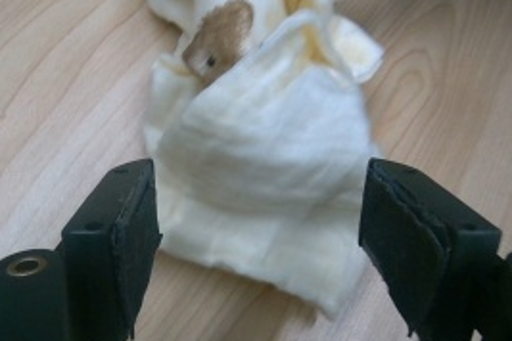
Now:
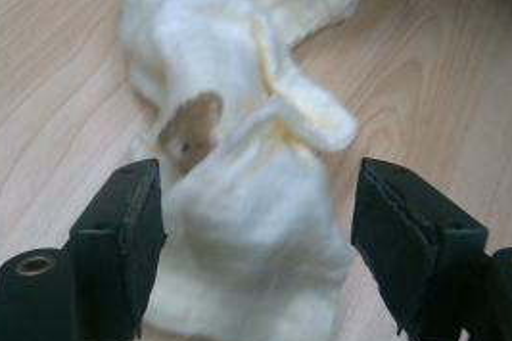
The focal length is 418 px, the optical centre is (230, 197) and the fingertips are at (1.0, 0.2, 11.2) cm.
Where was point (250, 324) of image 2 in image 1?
[275, 256]
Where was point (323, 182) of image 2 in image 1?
[360, 102]
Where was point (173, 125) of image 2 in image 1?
[199, 37]
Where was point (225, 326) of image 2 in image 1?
[248, 256]
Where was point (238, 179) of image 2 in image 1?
[269, 92]
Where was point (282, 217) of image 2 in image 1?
[318, 135]
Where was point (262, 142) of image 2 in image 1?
[293, 56]
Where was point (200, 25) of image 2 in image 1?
out of view
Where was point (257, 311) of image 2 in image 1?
[284, 242]
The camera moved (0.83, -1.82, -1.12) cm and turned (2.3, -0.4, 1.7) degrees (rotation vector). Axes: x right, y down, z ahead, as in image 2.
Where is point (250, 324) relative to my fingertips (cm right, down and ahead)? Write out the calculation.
Same point in image 1: (275, 256)
Lens distortion: small
Without the rotation = (275, 256) rotated by (-2.3, 0.4, -1.7) degrees = (280, 272)
Parallax in y = 272 - 324 = -52 px
Pixels from centre = 272 - 197 = 75 px
Depth = (focal length · move down - pixels from centre · move ahead) / parallax = (418 · (-1.82) - 75 · (-1.12)) / (-52) = (-760.76 - (-84)) / (-52) = -676.76 / (-52) = 13.0 cm
Right of the camera = (x - centre x) · depth / focal length = (250 - 230) · 13.0 / 418 = 0.6 cm
Down from the camera = (y - centre y) · depth / focal length = (324 - 197) · 13.0 / 418 = 3.9 cm
From the fingertips = (right, down, depth) - fingertips = (0.6, 3.9, 13.0) - (1.0, 0.2, 11.2) = (-0.4, 3.7, 1.8) cm
Would closing now pinch that exact spot? no
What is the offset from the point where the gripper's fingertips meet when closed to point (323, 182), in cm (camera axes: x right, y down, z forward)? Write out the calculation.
Same point in image 1: (360, 102)
Lens distortion: small
Without the rotation = (360, 102) rotated by (-2.3, 0.4, -1.7) degrees = (359, 115)
Parallax in y = 115 - 182 = -67 px
Pixels from centre = 115 - 197 = -82 px
Depth = (focal length · move down - pixels from centre · move ahead) / parallax = (418 · (-1.82) - (-82) · (-1.12)) / (-67) = (-760.76 - 91.84) / (-67) = -852.6 / (-67) = 12.7 cm
Right of the camera = (x - centre x) · depth / focal length = (323 - 230) · 12.7 / 418 = 2.8 cm
Down from the camera = (y - centre y) · depth / focal length = (182 - 197) · 12.7 / 418 = -0.5 cm
From the fingertips = (right, down, depth) - fingertips = (2.8, -0.5, 12.7) - (1.0, 0.2, 11.2) = (1.8, -0.7, 1.5) cm
Would closing now pinch that exact spot? no
